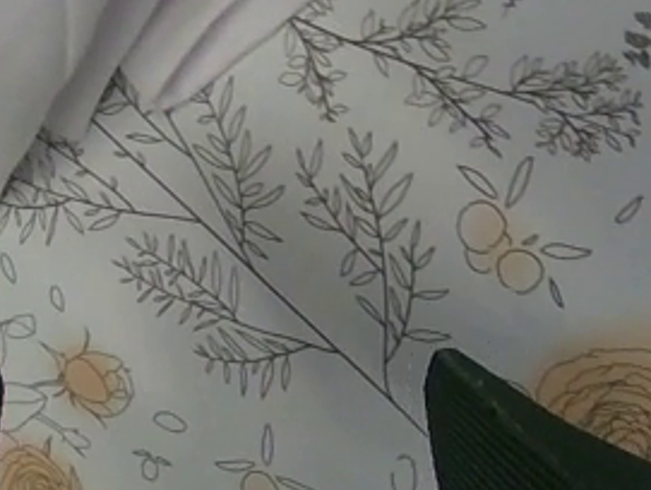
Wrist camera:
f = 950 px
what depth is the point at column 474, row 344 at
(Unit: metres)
Estimated at 0.183 m.
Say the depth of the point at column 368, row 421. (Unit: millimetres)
About 194 mm.
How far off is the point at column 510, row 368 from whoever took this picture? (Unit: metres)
Looks like 0.181 m.
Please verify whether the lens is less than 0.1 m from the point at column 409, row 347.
no
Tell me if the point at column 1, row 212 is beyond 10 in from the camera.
no
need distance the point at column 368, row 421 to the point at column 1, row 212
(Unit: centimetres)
Just about 10.0 cm.
